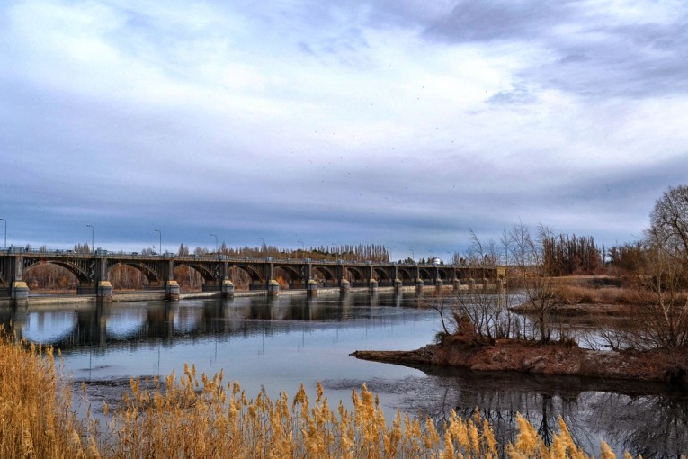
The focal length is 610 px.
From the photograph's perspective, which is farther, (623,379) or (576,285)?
(576,285)

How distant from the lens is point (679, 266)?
3260 cm

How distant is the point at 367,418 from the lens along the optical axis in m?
7.08

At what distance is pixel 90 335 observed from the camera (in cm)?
5173

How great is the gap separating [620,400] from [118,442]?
20719 mm

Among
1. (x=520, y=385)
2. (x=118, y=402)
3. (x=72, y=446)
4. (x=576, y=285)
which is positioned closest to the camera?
(x=72, y=446)

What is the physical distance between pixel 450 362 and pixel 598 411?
11170 mm

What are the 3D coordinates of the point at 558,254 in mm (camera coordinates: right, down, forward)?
(19923, 2296, 57963)

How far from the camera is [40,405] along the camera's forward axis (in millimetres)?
12780

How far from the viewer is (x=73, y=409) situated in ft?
56.4

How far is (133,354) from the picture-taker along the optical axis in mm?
38451

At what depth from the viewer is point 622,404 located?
2332cm

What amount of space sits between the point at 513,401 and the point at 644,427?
4.77 meters

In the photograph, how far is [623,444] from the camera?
57.0 feet

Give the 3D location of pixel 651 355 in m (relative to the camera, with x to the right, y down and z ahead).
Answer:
(13.97, 5.71, 28.69)

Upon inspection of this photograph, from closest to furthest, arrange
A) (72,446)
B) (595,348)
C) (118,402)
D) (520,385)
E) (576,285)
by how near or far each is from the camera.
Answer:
(72,446) < (118,402) < (520,385) < (595,348) < (576,285)

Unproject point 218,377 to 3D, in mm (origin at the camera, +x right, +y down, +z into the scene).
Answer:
(-1912, 2257, 9237)

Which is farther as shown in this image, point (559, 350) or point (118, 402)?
point (559, 350)

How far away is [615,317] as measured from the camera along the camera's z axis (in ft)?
121

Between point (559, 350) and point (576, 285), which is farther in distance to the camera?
point (576, 285)

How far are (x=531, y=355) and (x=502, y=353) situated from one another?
4.51ft

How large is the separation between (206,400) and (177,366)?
23.3m

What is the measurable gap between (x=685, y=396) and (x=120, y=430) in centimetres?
2335
